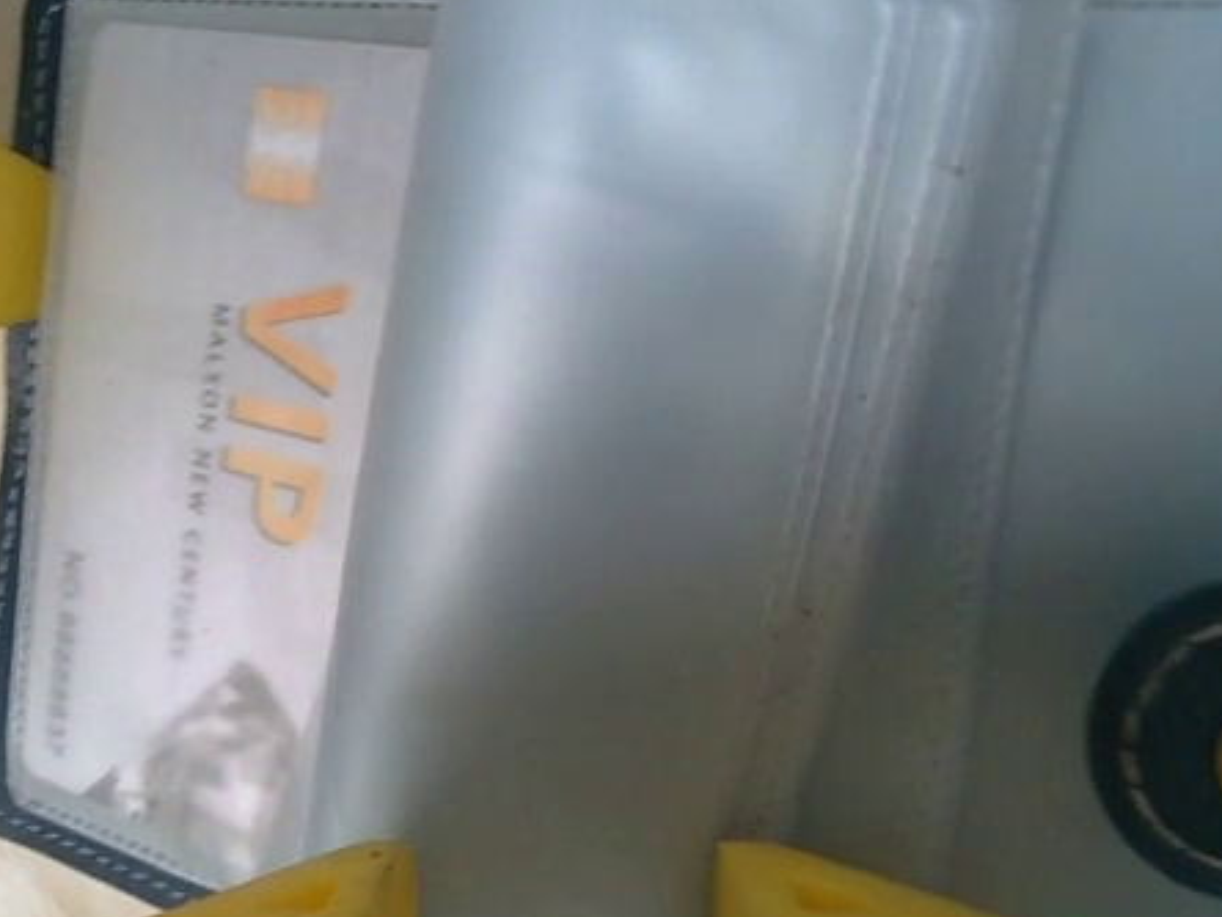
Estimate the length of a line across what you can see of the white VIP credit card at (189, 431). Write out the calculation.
Real size ≈ 9.1 cm
Edges: (124, 850), (251, 34)
Size in pixels = √((251 - 124)² + (850 - 34)²) = 826 px
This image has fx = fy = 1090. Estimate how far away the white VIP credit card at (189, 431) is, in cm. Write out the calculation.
Depth = focal length · real size / size in pixels = 1090 · 9.1 / 826 = 12.0 cm
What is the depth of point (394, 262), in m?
0.10
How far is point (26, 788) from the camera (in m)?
0.13
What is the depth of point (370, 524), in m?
0.10
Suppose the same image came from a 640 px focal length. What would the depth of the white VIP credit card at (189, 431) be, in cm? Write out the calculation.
Depth = focal length · real size / size in pixels = 640 · 9.1 / 826 = 7.1 cm
